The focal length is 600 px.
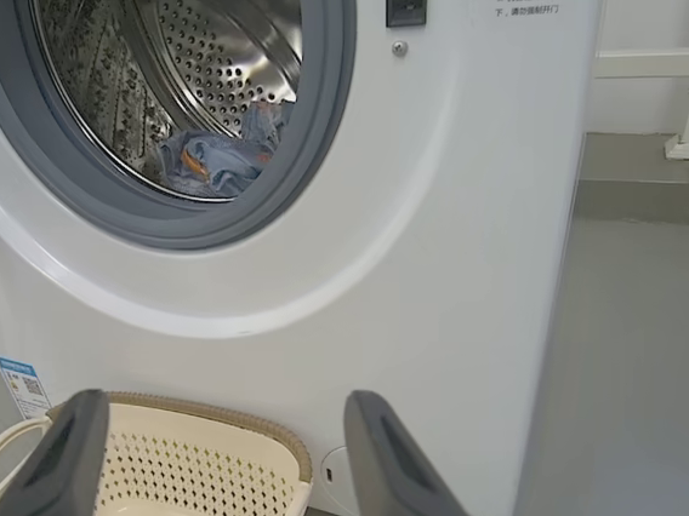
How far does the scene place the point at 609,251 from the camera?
97.9 centimetres

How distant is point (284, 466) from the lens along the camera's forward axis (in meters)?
0.488

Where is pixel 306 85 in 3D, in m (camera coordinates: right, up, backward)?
(-0.024, 0.105, -0.376)

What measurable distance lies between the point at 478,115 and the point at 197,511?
0.449m

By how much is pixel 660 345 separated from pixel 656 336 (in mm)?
19

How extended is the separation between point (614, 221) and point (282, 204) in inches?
29.80

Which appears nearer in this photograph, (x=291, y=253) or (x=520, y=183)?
(x=520, y=183)

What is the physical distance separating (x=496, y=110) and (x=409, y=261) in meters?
0.103

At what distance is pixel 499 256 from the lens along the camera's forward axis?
1.236ft

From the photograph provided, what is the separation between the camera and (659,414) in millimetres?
683

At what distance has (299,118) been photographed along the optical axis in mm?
387

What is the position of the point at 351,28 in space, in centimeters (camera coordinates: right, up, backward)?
(0.2, 13.0, -35.9)

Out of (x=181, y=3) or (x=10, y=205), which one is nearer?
(x=10, y=205)

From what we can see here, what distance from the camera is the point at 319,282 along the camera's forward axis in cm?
44.3

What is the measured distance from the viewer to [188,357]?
50.6 cm

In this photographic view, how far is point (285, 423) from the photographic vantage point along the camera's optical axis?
50.4 cm

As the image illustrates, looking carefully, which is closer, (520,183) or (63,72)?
(520,183)

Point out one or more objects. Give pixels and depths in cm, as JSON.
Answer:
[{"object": "steel drum", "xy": [209, 35], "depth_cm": 71.1}]
